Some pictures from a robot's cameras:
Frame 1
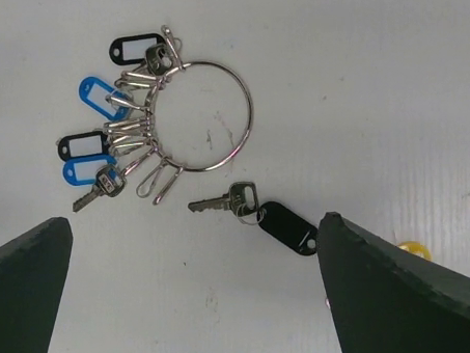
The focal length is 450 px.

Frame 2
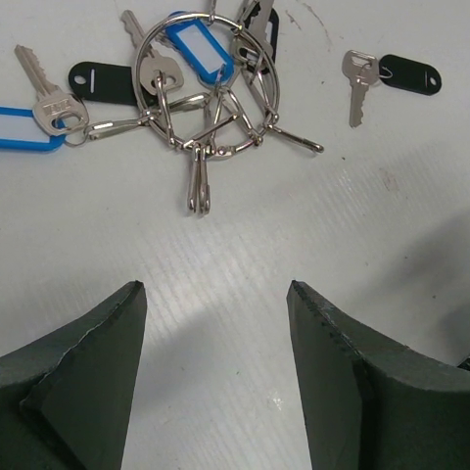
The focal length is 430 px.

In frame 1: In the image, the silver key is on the left.
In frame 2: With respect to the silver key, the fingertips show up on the right side of the frame.
